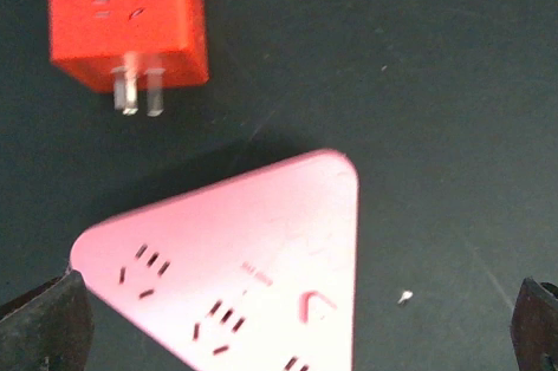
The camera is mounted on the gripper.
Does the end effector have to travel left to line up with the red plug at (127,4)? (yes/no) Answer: yes
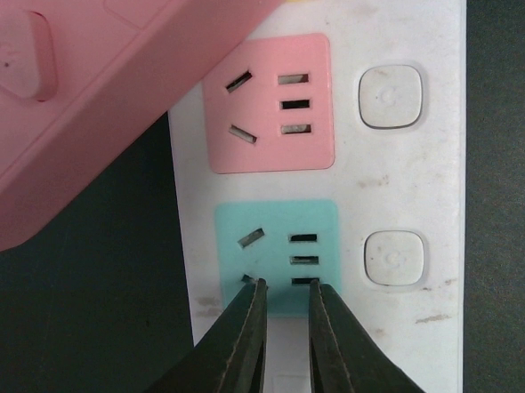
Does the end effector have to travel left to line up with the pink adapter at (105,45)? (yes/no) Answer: yes
